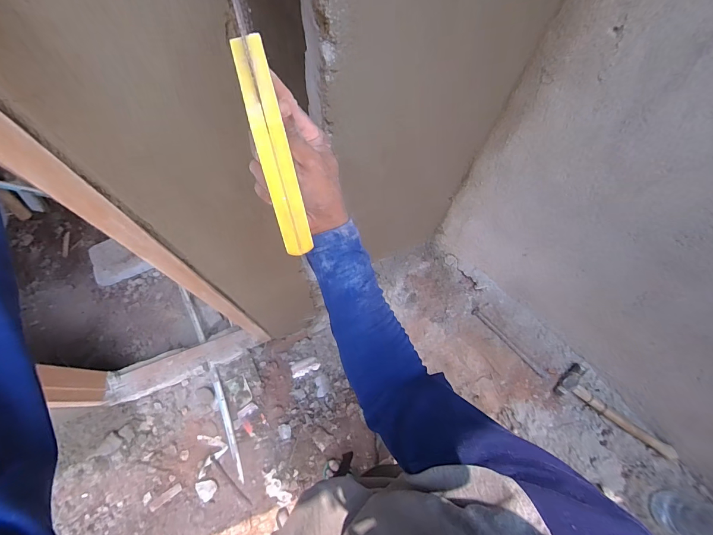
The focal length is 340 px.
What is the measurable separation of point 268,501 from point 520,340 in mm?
1093

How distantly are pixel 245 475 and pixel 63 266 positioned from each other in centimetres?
138.1

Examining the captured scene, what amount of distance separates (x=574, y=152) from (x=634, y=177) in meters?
0.09

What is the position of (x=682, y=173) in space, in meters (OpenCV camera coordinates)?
(0.443, -0.128, 0.463)

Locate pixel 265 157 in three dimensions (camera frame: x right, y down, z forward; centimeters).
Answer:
(-6.0, -7.2, 22.6)

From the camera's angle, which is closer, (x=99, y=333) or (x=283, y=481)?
(x=283, y=481)

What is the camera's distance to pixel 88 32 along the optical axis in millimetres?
272

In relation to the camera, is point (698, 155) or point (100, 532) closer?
point (698, 155)

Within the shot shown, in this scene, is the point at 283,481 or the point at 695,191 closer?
the point at 695,191

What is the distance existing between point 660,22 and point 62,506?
198.8 cm

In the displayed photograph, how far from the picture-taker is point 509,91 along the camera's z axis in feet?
1.70

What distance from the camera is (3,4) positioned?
237 mm

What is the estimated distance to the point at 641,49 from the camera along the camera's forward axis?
1.270 ft

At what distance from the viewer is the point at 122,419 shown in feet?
4.42

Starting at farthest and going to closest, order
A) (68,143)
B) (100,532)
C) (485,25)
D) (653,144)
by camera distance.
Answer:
(100,532) > (653,144) > (485,25) > (68,143)

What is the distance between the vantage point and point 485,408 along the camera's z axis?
1.03 meters

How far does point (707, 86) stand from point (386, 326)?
44.4 cm

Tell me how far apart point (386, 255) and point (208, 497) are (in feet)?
3.68

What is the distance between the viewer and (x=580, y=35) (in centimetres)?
41.8

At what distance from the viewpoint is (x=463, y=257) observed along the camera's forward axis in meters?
0.97

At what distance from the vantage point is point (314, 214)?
0.33m

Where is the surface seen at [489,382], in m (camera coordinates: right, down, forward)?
(0.381, 0.328, 0.976)

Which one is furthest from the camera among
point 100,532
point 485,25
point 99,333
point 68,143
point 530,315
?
point 99,333
